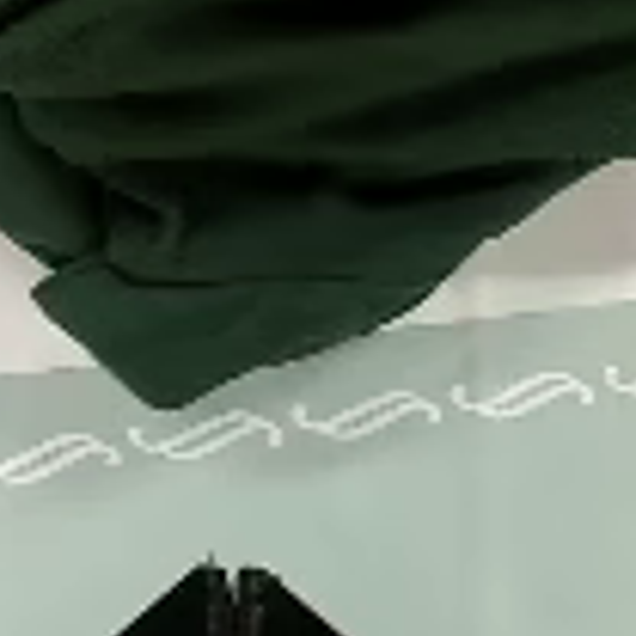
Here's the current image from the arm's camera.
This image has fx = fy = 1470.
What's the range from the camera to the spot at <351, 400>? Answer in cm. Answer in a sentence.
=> By my estimate, the spot at <351, 400> is 32 cm from the camera.
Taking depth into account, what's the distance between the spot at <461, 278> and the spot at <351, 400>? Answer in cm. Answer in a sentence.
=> The actual distance between the spot at <461, 278> and the spot at <351, 400> is close to 4 cm.
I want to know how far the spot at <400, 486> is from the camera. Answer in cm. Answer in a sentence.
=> The camera is separated from the spot at <400, 486> by 33 cm.
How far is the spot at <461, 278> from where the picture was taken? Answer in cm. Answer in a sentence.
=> Along the camera's viewing axis, the spot at <461, 278> is 32 cm out.
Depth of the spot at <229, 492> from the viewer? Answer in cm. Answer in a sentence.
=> The z-distance from the camera to the spot at <229, 492> is 32 cm.
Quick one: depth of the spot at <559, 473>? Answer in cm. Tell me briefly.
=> The depth at the spot at <559, 473> is 33 cm.
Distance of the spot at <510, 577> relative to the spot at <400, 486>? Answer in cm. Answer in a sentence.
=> The Euclidean distance from the spot at <400, 486> to the spot at <510, 577> measures 4 cm.
